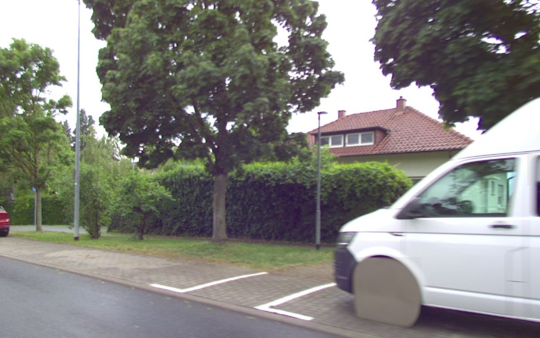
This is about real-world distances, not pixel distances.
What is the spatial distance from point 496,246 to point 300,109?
30.4 ft

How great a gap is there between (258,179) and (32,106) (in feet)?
40.7

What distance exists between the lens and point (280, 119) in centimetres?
1033

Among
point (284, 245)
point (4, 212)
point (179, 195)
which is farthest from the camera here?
point (179, 195)

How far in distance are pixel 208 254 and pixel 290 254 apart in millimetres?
2268

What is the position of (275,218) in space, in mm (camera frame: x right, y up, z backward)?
(228, -1853, -15653)

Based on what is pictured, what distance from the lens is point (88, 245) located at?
40.7ft

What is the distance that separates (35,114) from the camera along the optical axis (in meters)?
19.0

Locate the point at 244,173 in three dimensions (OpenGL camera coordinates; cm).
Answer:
(-99, -20, -1602)

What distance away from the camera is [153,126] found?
10.5 metres

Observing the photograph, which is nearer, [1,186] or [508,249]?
[508,249]

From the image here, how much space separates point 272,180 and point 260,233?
2.22 metres

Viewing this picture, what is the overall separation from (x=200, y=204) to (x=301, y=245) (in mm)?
5531

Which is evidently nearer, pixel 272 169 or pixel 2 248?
pixel 2 248

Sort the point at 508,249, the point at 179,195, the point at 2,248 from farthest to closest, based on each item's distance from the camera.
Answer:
the point at 179,195 > the point at 2,248 > the point at 508,249

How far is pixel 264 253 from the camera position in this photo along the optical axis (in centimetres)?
1089

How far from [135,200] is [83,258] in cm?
545

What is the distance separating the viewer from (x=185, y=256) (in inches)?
400

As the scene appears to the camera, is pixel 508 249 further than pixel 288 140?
No

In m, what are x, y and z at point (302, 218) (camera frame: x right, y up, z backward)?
(1.19, -1.77, -15.31)

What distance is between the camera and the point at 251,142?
9.10 meters

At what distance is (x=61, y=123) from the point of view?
20492 millimetres

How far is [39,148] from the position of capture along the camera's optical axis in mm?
20178
